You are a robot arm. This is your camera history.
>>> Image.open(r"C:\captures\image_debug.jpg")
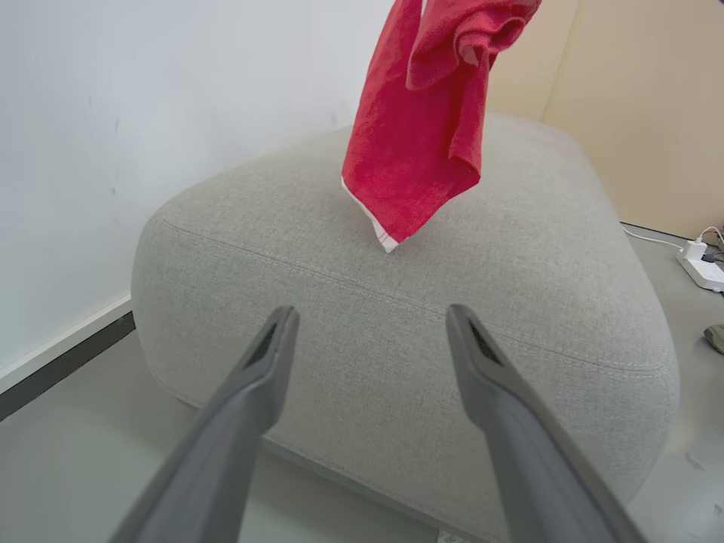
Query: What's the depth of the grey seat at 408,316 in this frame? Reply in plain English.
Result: The depth of the grey seat at 408,316 is 11.8in.
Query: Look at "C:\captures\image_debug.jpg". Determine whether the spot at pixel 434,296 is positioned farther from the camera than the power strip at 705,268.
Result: no
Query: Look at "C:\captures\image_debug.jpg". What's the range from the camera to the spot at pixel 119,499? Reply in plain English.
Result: Looking through the camera, the spot at pixel 119,499 is about 16.6in away.
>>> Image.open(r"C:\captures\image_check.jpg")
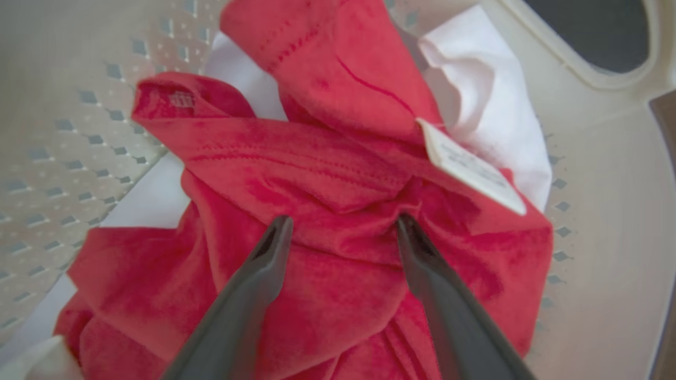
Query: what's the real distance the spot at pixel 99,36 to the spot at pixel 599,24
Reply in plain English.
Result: The straight-line distance between the spot at pixel 99,36 and the spot at pixel 599,24 is 12.5in.
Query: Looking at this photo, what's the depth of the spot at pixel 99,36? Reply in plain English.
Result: The distance from the camera to the spot at pixel 99,36 comes out to 3.3in.
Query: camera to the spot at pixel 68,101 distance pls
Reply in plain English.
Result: The estimated depth of the spot at pixel 68,101 from the camera is 3.4in.
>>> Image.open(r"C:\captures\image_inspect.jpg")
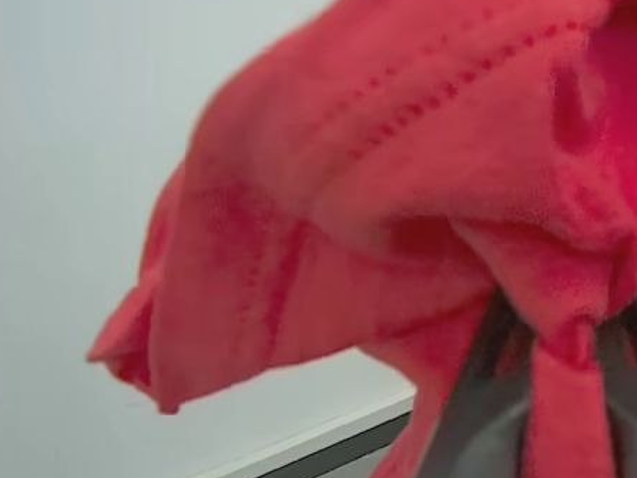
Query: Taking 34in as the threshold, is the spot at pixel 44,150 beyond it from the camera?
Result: no
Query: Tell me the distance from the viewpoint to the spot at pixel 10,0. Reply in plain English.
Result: The z-distance from the camera to the spot at pixel 10,0 is 23.5in.
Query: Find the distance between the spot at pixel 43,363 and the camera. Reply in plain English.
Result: Along the camera's viewing axis, the spot at pixel 43,363 is 28.0in out.
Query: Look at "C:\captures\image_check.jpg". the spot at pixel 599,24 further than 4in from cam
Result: yes
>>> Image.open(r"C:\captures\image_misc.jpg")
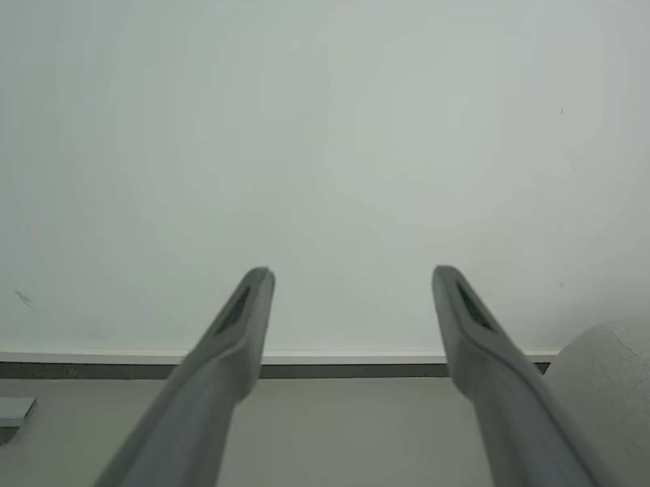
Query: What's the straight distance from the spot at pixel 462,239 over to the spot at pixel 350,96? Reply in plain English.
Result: As the crow flies, the spot at pixel 462,239 to the spot at pixel 350,96 is 13.2in.
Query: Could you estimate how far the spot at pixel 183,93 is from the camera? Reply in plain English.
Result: The depth of the spot at pixel 183,93 is 22.3in.
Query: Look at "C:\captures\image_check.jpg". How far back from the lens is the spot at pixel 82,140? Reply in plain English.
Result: From where the picture was taken, the spot at pixel 82,140 is about 4.0in away.
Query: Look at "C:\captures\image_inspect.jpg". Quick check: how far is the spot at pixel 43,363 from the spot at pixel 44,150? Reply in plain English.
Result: The segment joining the spot at pixel 43,363 and the spot at pixel 44,150 has a length of 7.6in.
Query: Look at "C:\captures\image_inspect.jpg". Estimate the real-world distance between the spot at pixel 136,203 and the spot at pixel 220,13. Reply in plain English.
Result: As the crow flies, the spot at pixel 136,203 to the spot at pixel 220,13 is 7.1in.
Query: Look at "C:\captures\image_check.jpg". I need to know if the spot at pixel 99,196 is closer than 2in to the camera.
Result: no
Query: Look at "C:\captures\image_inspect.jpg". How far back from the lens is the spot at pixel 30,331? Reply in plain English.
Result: As far as I can tell, the spot at pixel 30,331 is 27.4in from the camera.
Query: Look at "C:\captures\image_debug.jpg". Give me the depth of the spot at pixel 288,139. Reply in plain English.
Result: Measured from the camera, the spot at pixel 288,139 is 37.6in away.
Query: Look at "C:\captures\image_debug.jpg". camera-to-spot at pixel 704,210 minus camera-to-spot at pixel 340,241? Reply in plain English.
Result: Along the optical axis, the spot at pixel 704,210 is offset behind the spot at pixel 340,241 by 33.7in.
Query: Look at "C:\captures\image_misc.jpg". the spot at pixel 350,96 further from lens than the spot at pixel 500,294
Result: no
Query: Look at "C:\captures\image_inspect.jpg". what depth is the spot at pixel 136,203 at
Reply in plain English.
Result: Seen from the camera, the spot at pixel 136,203 lies at a depth of 26.9in.
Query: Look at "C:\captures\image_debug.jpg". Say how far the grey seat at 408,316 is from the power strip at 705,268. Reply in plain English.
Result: The estimated distance from the power strip at 705,268 to the grey seat at 408,316 is 51.3in.
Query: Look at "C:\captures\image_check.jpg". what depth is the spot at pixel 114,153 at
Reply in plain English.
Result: From the lens, the spot at pixel 114,153 is about 4.7in away.
